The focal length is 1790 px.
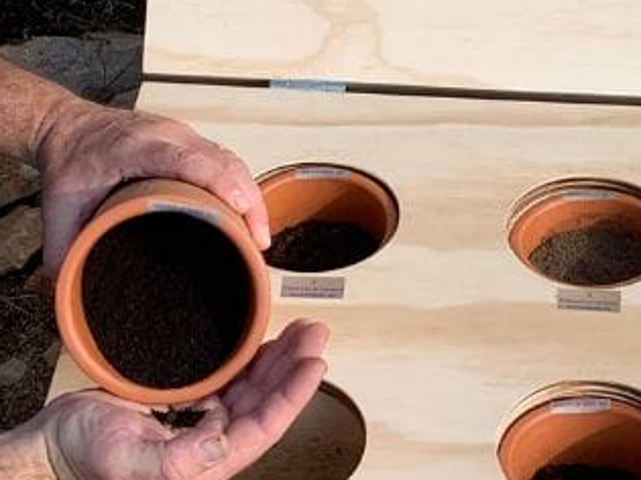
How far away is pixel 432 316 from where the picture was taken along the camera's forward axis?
6.64ft

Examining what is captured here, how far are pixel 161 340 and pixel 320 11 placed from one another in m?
0.62

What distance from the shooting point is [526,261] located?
2162 millimetres

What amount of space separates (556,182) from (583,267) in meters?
0.11

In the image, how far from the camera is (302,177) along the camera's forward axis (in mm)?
2223

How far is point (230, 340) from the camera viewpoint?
1917 millimetres

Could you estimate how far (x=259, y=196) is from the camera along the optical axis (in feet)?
6.45

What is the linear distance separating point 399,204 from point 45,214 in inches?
16.5

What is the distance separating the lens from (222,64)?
7.78 feet

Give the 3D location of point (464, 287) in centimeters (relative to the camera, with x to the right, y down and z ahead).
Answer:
(17, 6, 205)

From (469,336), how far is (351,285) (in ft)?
0.51

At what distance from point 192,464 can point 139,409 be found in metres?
0.10

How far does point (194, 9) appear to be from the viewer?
2390mm

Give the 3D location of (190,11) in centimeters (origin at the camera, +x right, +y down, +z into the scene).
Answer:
(-17, -30, 239)

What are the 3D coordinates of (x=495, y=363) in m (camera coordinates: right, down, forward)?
(0.19, 0.14, 1.97)

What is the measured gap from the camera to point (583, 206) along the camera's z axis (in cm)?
220

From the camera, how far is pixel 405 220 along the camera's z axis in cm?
214
